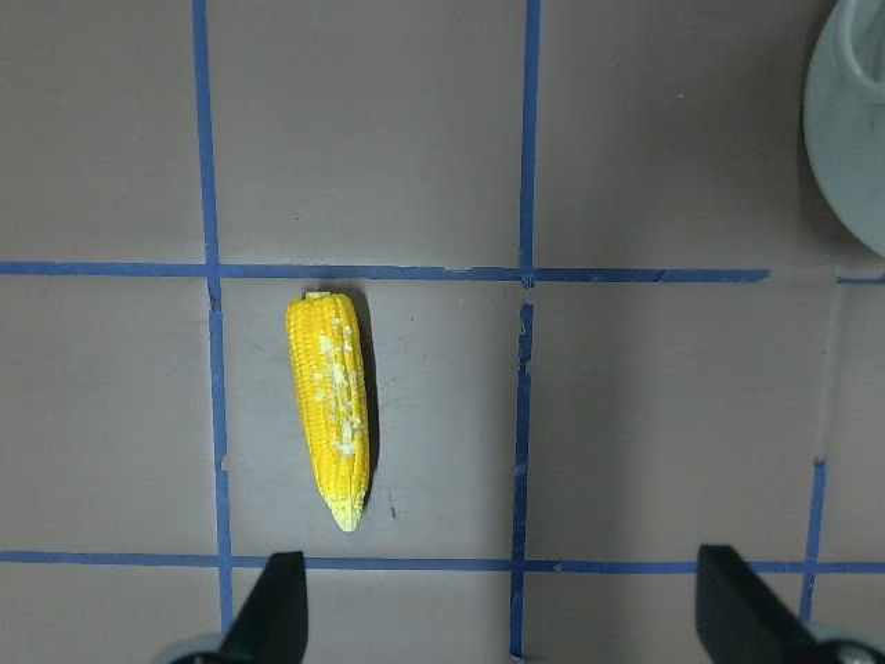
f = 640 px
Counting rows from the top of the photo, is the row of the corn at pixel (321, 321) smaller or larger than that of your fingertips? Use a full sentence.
The row number is smaller for the corn at pixel (321, 321).
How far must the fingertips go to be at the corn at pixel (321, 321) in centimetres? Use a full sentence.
From the fingertips, the distance to the corn at pixel (321, 321) comes to 32.5 cm.
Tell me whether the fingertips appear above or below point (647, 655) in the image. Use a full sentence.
The fingertips appear above point (647, 655) in the image.
